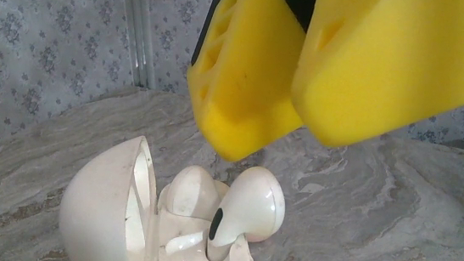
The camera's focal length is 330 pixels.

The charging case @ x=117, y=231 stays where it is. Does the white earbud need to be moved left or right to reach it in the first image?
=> left
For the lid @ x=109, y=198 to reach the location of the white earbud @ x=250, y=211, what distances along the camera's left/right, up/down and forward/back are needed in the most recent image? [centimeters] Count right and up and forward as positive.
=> (2.7, -0.3, 1.0)
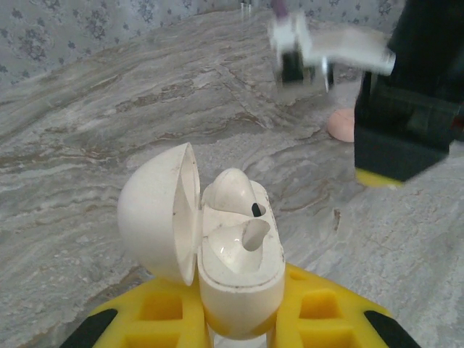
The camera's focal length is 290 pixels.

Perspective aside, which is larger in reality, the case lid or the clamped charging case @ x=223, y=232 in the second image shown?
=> clamped charging case
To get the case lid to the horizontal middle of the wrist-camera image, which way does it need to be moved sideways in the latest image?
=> right
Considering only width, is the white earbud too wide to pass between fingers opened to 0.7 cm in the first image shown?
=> Yes.
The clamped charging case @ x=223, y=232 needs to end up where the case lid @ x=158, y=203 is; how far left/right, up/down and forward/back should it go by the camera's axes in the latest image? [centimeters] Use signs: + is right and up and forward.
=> (-1.3, 0.8, -1.1)
